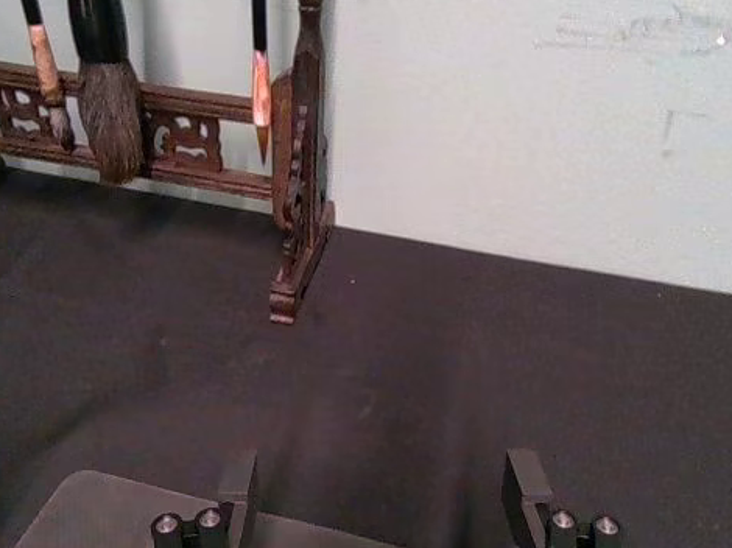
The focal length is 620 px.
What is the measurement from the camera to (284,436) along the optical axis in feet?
0.92

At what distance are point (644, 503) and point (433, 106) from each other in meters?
0.23

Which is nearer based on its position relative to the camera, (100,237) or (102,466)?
(102,466)

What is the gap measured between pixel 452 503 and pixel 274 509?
0.245ft

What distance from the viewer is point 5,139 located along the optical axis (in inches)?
14.31

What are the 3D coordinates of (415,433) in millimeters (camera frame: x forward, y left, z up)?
(287, -23, -75)

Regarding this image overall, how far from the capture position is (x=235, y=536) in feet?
0.45

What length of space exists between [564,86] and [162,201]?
0.27 meters

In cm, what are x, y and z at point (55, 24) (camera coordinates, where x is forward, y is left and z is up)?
(38.1, 19.7, 15.9)

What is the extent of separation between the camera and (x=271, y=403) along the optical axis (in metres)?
0.30

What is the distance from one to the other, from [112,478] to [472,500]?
0.505ft

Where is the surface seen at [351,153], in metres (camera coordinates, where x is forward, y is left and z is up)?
(0.382, 0.009, 0.075)

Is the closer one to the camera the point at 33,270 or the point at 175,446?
the point at 175,446

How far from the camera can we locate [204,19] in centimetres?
35.4

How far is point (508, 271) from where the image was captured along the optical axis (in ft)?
1.27

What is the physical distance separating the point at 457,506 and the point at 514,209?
19.2 cm

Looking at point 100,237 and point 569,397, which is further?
point 100,237

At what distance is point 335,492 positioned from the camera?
0.26m

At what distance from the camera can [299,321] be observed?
34.2cm

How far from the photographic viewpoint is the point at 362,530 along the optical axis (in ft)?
0.81

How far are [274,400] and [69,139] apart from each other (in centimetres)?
19.5
